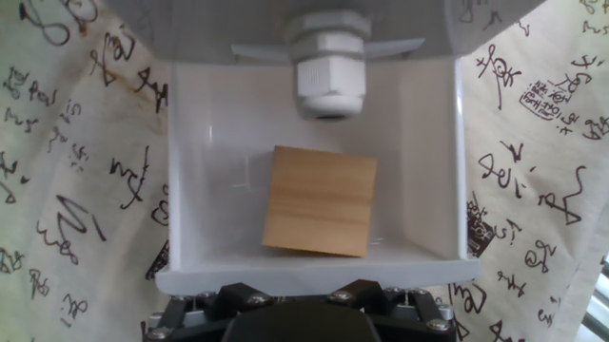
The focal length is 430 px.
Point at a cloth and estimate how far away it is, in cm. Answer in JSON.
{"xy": [86, 89], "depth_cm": 30.5}
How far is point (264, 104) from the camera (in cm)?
30.9
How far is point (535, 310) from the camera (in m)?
0.282
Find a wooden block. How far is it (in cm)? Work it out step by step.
Location: (322, 180)
Edge pixels: (269, 195), (370, 208)
Size in pixels = sqrt((370 - 269)^2 + (208 - 195)^2) = 102 px
Physical size ≈ 5.6 cm
Depth = focal length * physical size / size in pixels = 430 * 5.6 / 102 = 23.6 cm
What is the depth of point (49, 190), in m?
0.298
